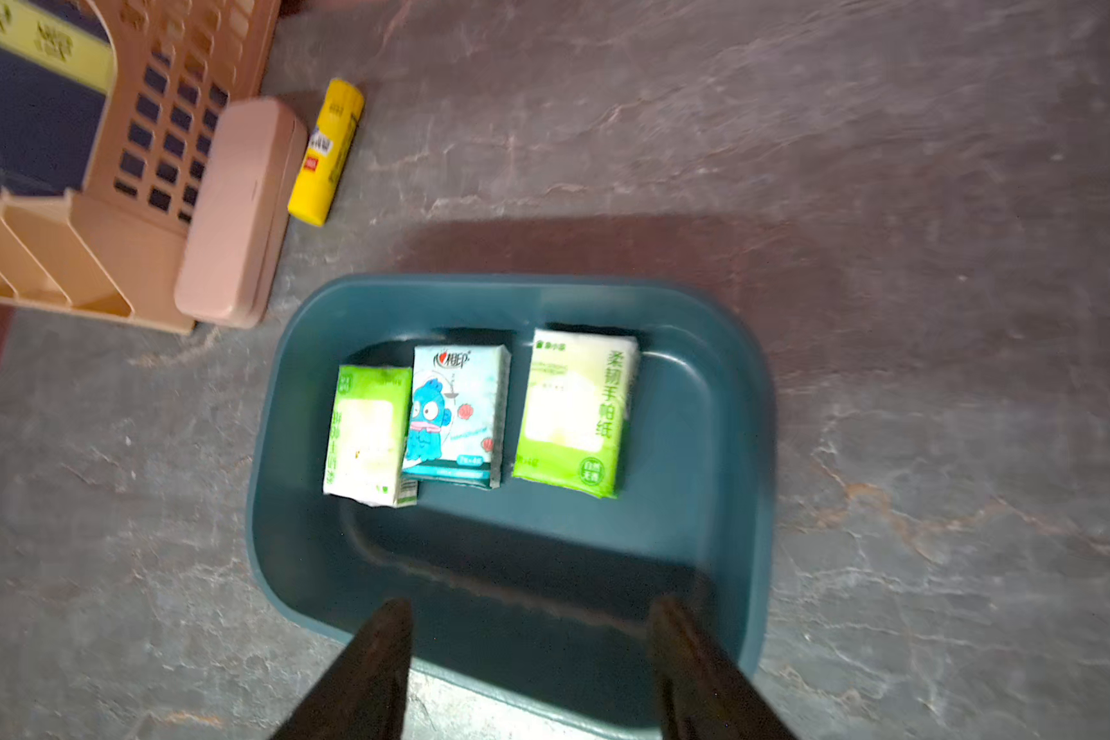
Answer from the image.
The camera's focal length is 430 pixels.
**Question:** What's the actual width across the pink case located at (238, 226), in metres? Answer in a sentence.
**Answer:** To grasp the pink case located at (238, 226), the gripper must open about 0.072 metres.

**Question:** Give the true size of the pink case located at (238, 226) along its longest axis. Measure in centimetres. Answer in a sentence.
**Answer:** The real-world length of the pink case located at (238, 226) comes to approximately 16.4 centimetres.

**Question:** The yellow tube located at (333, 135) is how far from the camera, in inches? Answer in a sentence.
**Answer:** The yellow tube located at (333, 135) is at a depth of 12.4 inches.

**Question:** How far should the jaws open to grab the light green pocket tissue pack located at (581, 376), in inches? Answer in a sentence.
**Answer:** Width-wise, the light green pocket tissue pack located at (581, 376) comes in at 2.0 inches.

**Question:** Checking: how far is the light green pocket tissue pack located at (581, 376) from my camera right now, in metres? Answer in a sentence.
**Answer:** In this image, the depth of the light green pocket tissue pack located at (581, 376) is roughly 0.215 metres.

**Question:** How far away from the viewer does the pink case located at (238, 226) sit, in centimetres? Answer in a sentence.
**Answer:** The z-distance from the camera to the pink case located at (238, 226) is 31.8 centimetres.

